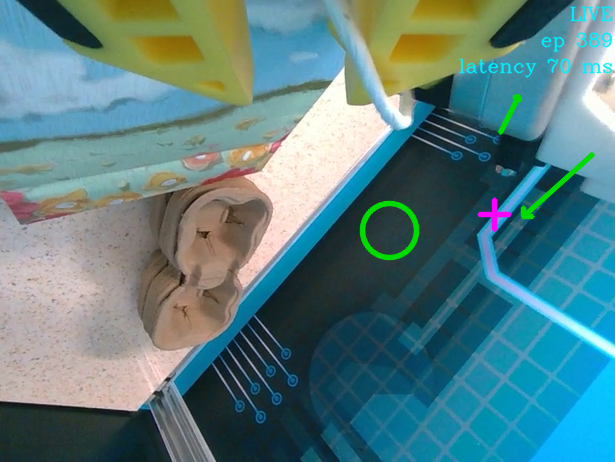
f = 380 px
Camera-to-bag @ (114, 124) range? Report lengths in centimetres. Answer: It's roughly 20.3cm from the lens.
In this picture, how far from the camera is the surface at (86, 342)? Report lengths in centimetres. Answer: Its depth is about 46.5cm.
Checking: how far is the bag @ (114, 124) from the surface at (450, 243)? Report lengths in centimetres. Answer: 48.7cm or so.
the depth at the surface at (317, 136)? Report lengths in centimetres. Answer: The camera is 52.9cm from the surface at (317, 136).
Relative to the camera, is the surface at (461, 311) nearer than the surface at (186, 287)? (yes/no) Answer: no
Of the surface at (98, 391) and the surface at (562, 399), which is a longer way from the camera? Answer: The surface at (98, 391).
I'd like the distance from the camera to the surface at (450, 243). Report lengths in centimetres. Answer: About 56.2cm.
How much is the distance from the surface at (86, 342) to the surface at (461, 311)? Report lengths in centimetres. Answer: roughly 49.0cm
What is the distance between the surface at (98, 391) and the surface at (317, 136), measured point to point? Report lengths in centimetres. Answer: Approximately 46.7cm.
